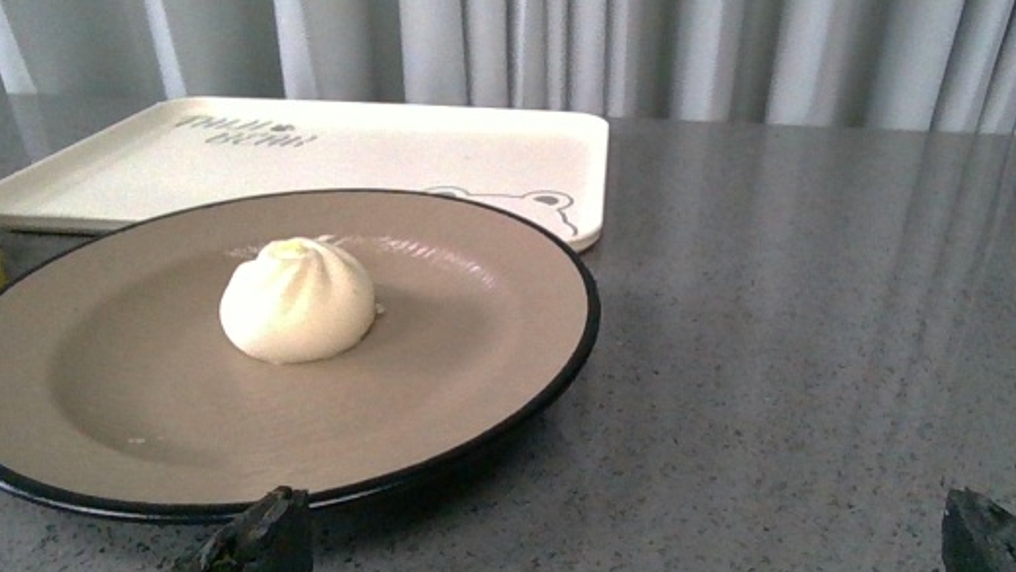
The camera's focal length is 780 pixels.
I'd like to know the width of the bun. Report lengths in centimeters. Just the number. 5.8
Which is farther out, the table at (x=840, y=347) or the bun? table
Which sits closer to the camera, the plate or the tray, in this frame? plate
